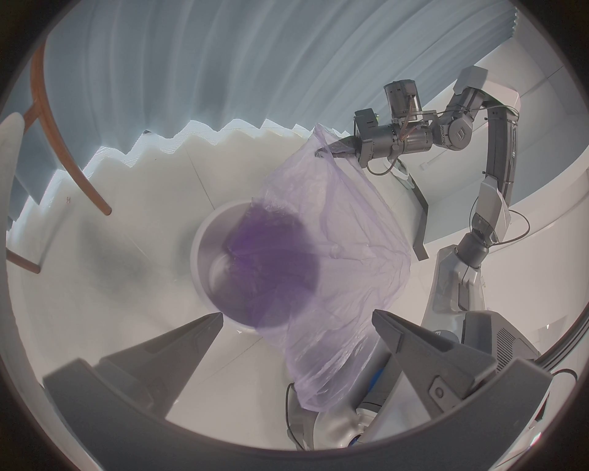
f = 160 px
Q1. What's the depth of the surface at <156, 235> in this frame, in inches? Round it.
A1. 15 inches

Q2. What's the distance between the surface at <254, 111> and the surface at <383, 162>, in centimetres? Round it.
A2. 153 centimetres

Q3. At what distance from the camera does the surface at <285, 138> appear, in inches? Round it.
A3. 33 inches

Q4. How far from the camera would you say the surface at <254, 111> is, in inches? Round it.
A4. 25 inches

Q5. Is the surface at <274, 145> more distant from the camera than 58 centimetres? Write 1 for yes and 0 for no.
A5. 1

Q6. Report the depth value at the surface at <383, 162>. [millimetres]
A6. 1547 millimetres

